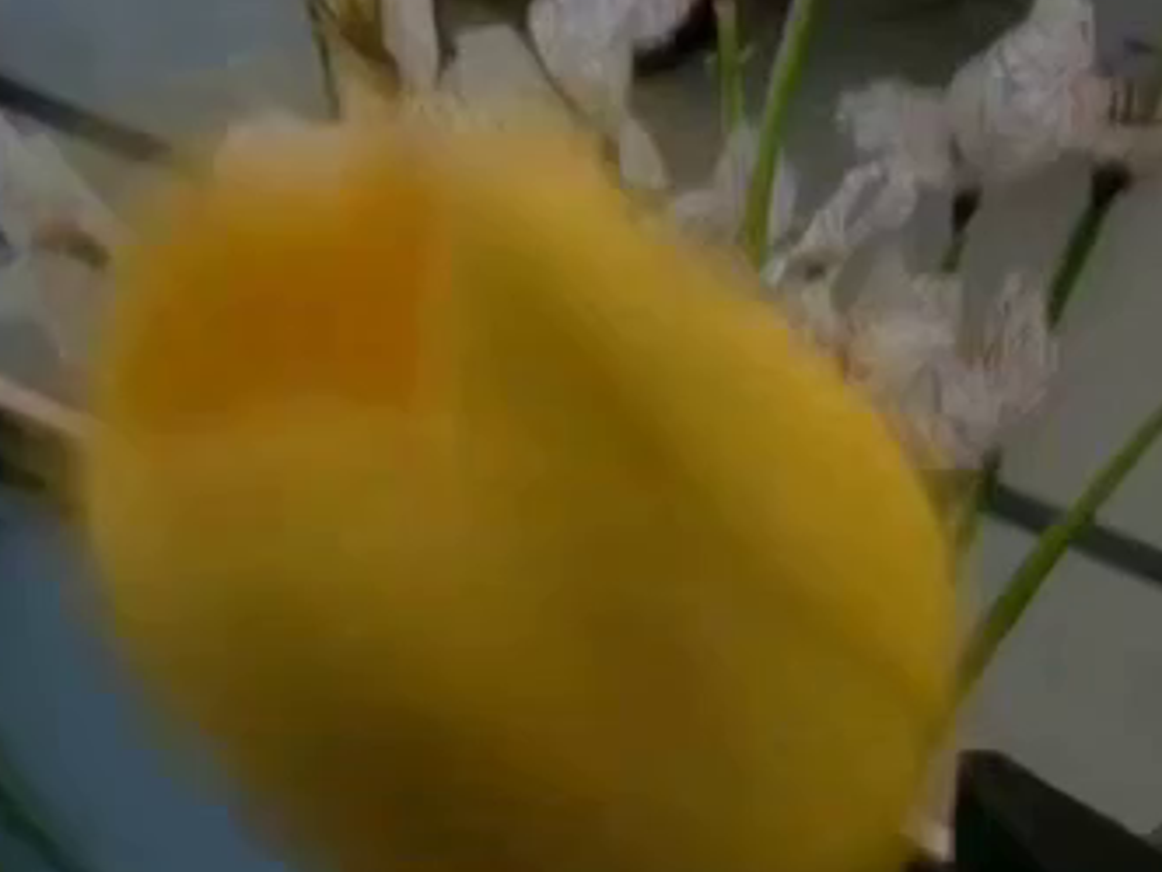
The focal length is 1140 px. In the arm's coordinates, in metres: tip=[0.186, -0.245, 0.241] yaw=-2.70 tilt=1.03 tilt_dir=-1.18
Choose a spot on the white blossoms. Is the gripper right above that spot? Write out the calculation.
White blossoms: pixel (1016, 124)
Spot straight below the gripper: (851, 794)
Error right in the image ≈ 0.016 m
Error up in the image ≈ 0.062 m
Image right, in the arm's axes = (cos(yaw), sin(yaw)) = (cos(-2.70), sin(-2.70)) = (-0.904, -0.427)
Image up, in the arm's axes = (-sin(yaw), cos(yaw)) = (0.427, -0.904)
Move = error right × image right + error up × image up = 0.016 × (-0.904, -0.427) + 0.062 × (0.427, -0.904) = (0.012, -0.063) m
Target = tip + move = (0.186, -0.245) + (0.012, -0.063) = (0.198, -0.308) m
Length of the move = √(0.012² + (-0.063)²) = 0.064 m
Lined up (within 0.02 m)? 0.064 ≥ 0.02, so no
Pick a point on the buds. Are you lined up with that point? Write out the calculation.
Buds: pixel (526, 565)
Spot straight below the gripper: (851, 794)
Error right in the image ≈ -0.026 m
Error up in the image ≈ -0.013 m (measured parallel to the ground, though from here the point appears above the landing spot)
Image right, in the arm's axes = (cos(yaw), sin(yaw)) = (cos(-2.70), sin(-2.70)) = (-0.904, -0.427)
Image up, in the arm's axes = (-sin(yaw), cos(yaw)) = (0.427, -0.904)
Move = error right × image right + error up × image up = -0.026 × (-0.904, -0.427) + (-0.013) × (0.427, -0.904) = (0.018, 0.023) m
Target = tip + move = (0.186, -0.245) + (0.018, 0.023) = (0.204, -0.222) m
Length of the move = √(0.018² + 0.023²) = 0.029 m
Lined up (within 0.02 m)? 0.029 ≥ 0.02, so no
